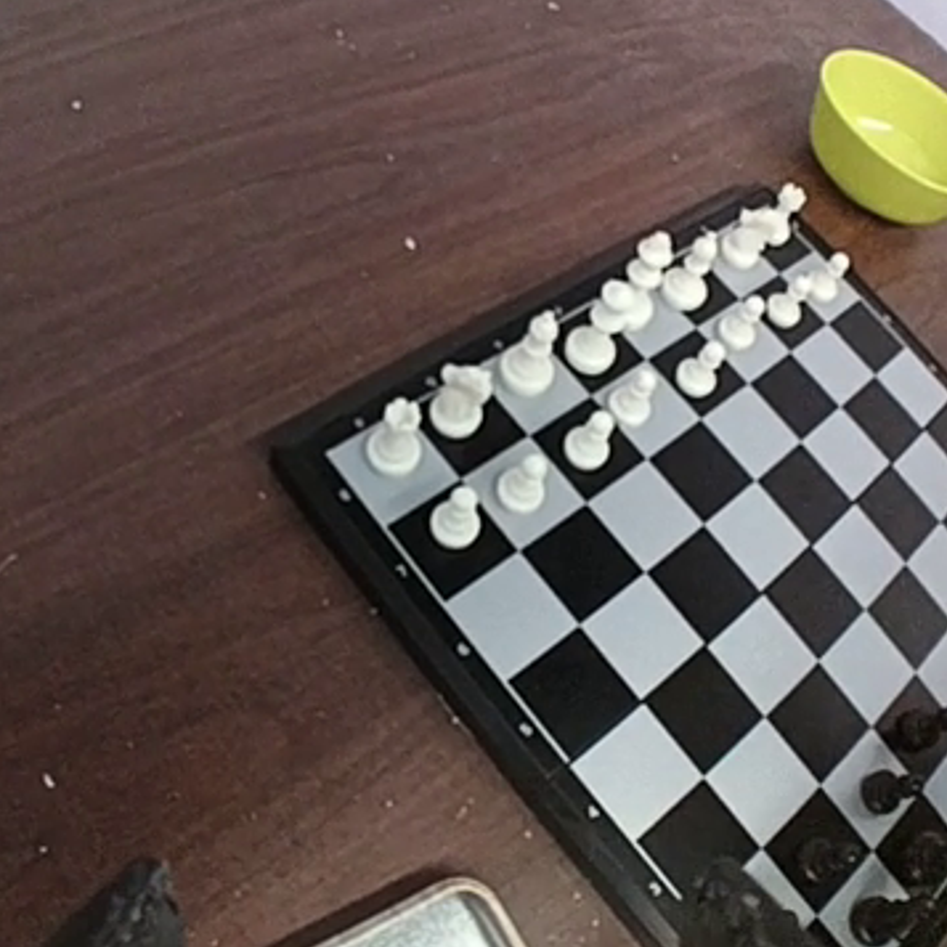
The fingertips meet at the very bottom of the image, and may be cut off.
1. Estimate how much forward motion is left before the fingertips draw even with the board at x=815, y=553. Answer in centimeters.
20 centimeters
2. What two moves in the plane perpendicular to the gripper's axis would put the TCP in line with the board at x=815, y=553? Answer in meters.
right by 0.14 meters and down by 0.08 meters
